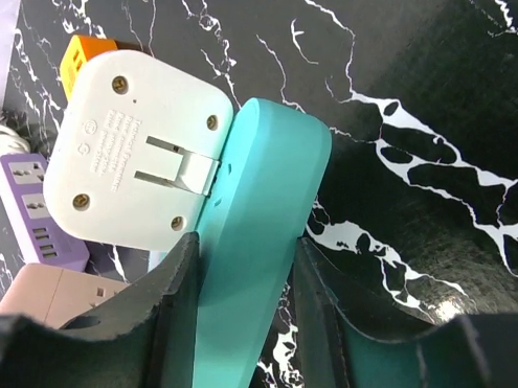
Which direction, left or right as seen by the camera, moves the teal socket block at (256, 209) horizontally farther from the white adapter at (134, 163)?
right
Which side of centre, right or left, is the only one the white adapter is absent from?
right
